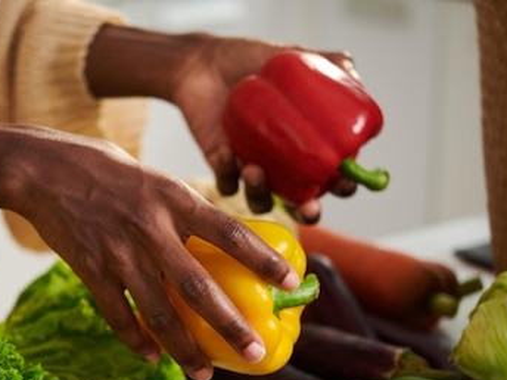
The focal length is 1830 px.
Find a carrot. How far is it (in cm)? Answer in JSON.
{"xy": [388, 277], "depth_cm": 145.7}
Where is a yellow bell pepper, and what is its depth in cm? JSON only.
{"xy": [252, 301], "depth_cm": 107.3}
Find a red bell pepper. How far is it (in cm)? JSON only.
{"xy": [302, 125], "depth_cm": 127.2}
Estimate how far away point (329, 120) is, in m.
1.268
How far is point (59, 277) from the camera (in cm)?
126.8
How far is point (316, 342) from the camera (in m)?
1.325
